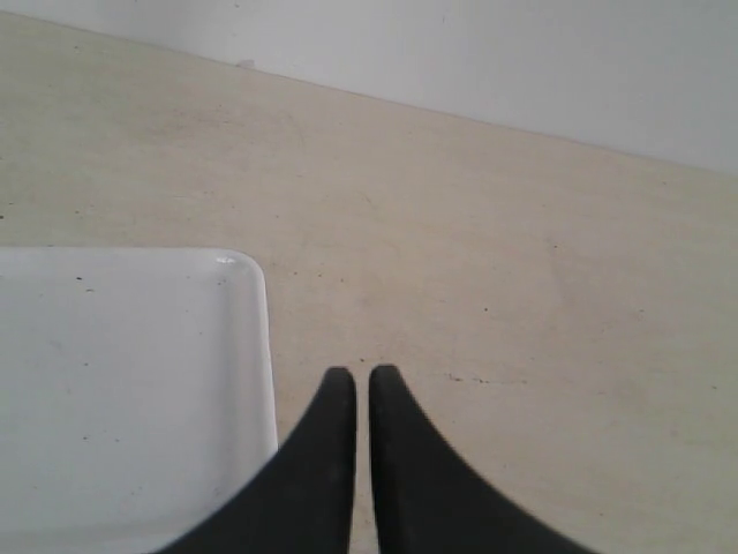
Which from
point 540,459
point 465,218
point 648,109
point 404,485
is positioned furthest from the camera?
point 648,109

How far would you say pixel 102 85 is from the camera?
1.871 ft

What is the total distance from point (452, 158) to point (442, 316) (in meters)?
0.240

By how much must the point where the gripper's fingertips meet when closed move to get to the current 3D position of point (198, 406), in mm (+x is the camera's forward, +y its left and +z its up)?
(180, 90, -47)

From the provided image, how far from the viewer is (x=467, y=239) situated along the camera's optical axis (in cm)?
46.7

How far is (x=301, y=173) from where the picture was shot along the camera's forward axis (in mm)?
505

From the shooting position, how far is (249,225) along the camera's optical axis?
431 mm

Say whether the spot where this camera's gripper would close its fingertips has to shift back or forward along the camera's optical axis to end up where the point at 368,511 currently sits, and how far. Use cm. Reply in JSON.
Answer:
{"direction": "back", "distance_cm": 2.1}

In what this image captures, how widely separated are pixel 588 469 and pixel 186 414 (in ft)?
0.714

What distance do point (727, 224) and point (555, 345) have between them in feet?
1.010

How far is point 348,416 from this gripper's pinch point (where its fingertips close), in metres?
0.026

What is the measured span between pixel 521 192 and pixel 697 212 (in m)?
0.185

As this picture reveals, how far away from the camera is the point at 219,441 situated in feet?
0.939

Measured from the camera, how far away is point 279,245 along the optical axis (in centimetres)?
41.9

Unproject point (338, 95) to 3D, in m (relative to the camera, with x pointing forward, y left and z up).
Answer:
(0.656, 0.033, 0.183)

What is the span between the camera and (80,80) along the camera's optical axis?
571mm

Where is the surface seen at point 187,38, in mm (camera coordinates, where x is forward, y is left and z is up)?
(666, 209, 250)

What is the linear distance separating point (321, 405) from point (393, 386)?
15mm

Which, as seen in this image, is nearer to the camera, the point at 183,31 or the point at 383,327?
the point at 383,327

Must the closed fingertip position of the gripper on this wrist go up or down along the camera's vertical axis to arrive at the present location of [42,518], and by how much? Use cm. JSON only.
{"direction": "down", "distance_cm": 8.0}

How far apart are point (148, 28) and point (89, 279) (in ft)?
1.384

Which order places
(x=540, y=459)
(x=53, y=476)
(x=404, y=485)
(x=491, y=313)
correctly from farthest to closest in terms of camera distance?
1. (x=491, y=313)
2. (x=540, y=459)
3. (x=53, y=476)
4. (x=404, y=485)

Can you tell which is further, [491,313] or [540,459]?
[491,313]

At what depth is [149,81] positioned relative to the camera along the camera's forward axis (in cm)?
59.6

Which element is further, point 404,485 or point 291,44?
point 291,44

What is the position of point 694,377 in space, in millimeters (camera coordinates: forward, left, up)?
(386, -220, -83)

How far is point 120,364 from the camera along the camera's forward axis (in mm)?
313
